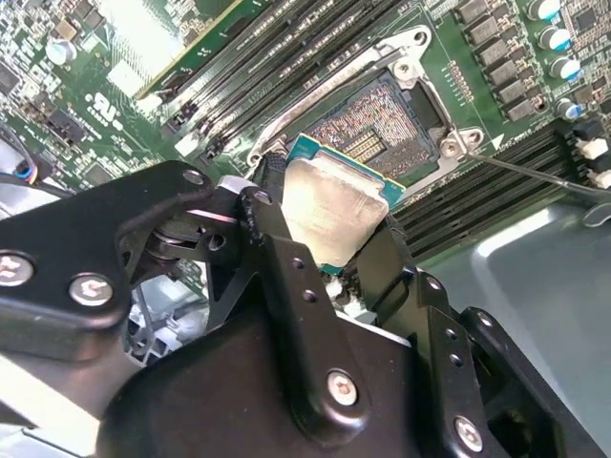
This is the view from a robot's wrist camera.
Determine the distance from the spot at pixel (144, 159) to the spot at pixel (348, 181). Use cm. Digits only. 11.6
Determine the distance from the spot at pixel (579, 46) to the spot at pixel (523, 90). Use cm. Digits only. 2.8
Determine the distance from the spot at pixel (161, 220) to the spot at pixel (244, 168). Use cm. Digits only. 11.4
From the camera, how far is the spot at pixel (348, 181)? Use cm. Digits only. 13.8
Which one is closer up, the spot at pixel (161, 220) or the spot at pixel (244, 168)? spot at pixel (161, 220)
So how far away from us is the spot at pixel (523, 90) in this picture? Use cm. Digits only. 16.7
